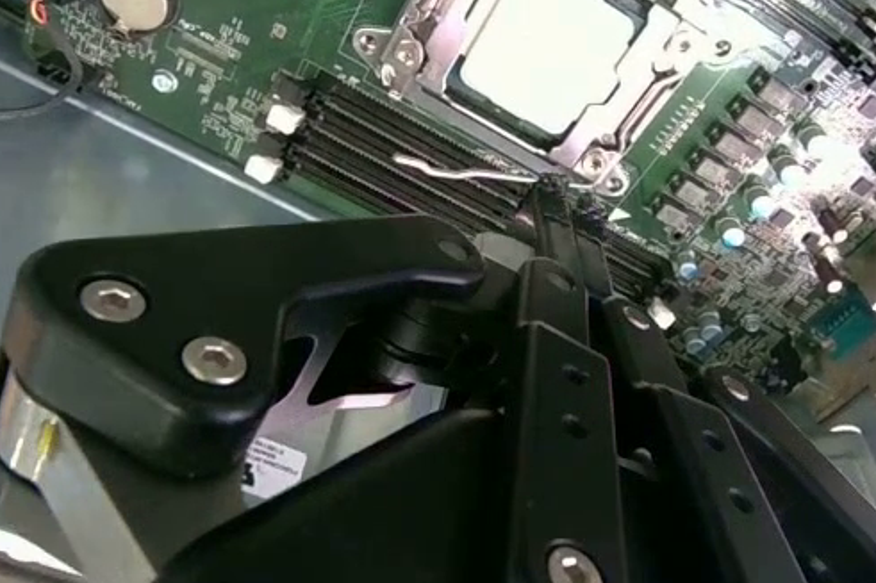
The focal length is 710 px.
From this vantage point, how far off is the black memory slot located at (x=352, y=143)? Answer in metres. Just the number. 0.238
